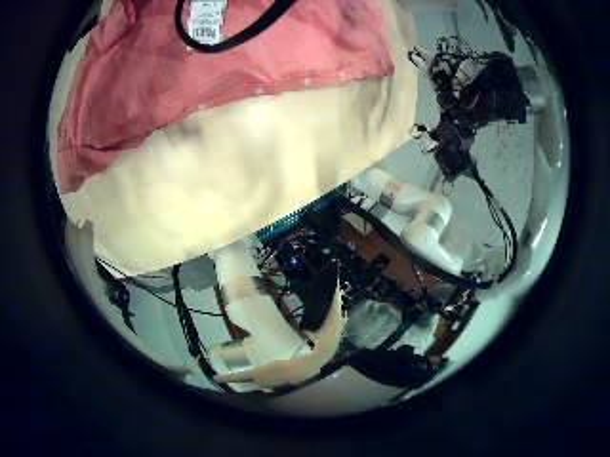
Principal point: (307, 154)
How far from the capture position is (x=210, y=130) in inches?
6.80

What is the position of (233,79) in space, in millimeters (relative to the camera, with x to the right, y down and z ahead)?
(-83, -84, 139)

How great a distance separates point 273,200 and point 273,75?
222mm

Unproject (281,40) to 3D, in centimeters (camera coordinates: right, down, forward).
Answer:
(-3.6, -15.7, 16.5)

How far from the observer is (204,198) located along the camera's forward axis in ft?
0.643

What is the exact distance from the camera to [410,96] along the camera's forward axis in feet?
1.509

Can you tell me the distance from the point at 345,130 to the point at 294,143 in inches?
5.17

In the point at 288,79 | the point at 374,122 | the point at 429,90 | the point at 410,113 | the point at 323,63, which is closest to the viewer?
the point at 288,79

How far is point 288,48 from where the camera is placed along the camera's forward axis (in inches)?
6.83

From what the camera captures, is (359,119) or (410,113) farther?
(410,113)

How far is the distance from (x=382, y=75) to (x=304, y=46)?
0.219 m

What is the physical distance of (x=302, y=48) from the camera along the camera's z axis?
0.185 metres

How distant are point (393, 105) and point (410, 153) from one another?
841mm

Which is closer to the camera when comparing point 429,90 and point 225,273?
point 225,273

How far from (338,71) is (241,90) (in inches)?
6.82

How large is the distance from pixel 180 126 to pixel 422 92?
47.24 inches

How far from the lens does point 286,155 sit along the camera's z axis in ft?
0.839

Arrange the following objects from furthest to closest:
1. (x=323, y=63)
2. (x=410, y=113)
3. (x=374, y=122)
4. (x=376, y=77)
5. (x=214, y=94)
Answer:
(x=410, y=113)
(x=374, y=122)
(x=376, y=77)
(x=323, y=63)
(x=214, y=94)

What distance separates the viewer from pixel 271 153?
0.238 meters

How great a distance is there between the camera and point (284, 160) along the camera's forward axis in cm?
25.7

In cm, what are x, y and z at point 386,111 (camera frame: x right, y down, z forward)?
(23.5, -12.8, 38.8)

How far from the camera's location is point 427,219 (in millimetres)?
255

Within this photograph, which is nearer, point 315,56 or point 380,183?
point 315,56
